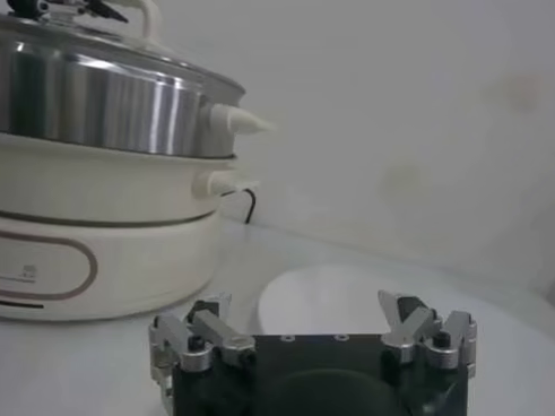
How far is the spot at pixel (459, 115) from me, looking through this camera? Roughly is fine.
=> 590 mm
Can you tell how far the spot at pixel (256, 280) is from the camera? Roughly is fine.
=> 457 mm
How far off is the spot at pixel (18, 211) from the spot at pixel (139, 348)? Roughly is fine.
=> 135 mm
